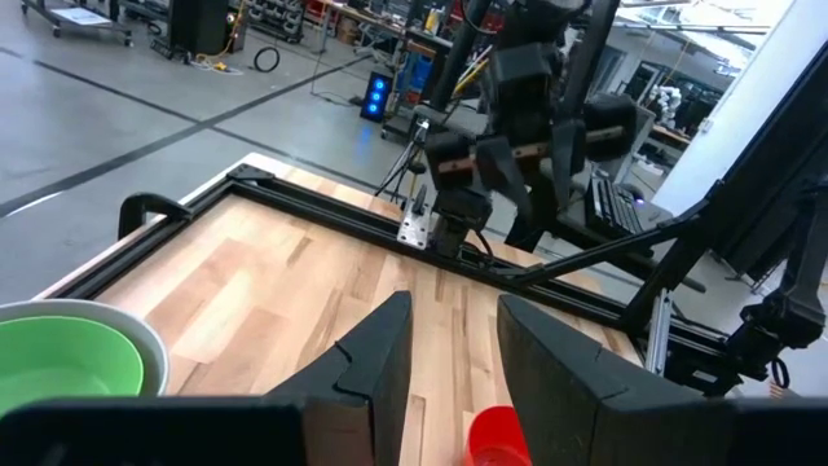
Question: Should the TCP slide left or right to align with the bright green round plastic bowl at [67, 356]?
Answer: Left.

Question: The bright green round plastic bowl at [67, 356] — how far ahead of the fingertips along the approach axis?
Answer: 17.4 cm.

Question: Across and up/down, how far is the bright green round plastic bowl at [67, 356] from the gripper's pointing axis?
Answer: 28.3 cm to the left / 14.2 cm down.

